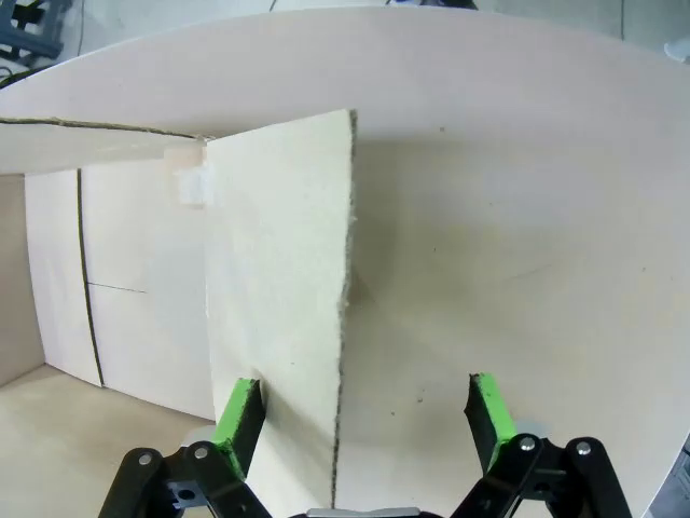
1. What's the spatial distance between the spot at column 143, row 493 and the spot at column 633, row 253, in inches? A rough figure will do. Leave out the unit.
13
2. Which one is deeper in the image, the spot at column 143, row 493 or the spot at column 633, row 253?
spot at column 633, row 253
3. quick q: the spot at column 43, row 317 farther from cam than the spot at column 484, row 360?
yes
4. What distance is there between the spot at column 43, row 317 and the spot at column 484, row 360, in inches? A rough figure will do. Leave out the unit.
19
